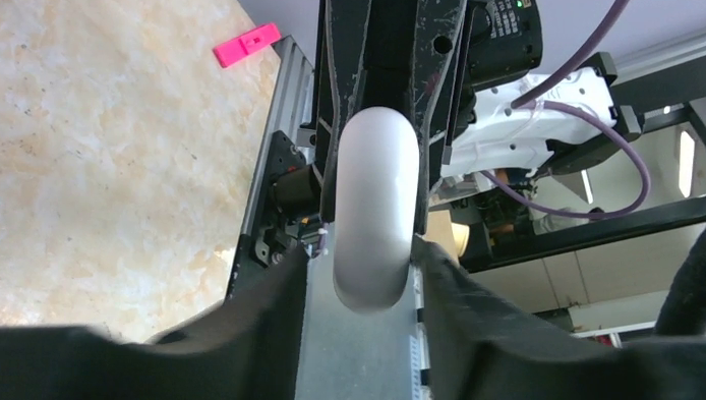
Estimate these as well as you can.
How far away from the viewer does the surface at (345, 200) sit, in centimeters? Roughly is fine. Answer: 13 cm, roughly.
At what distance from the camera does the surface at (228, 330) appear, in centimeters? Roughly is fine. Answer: Estimated at 8 cm.
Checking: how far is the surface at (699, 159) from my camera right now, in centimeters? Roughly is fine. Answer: That's 402 cm.
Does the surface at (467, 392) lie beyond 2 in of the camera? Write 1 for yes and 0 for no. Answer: 1
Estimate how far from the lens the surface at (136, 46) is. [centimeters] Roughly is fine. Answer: 42 cm from the camera.
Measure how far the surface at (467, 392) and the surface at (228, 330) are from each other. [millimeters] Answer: Roughly 43 mm.
